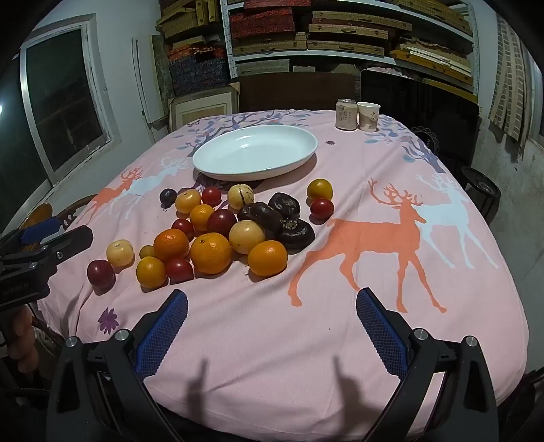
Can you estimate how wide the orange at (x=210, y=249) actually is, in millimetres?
About 44mm

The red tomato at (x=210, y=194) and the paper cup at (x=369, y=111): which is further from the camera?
The paper cup

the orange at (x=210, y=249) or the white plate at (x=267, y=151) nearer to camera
The orange

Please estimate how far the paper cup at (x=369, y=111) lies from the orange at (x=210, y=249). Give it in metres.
About 0.563m

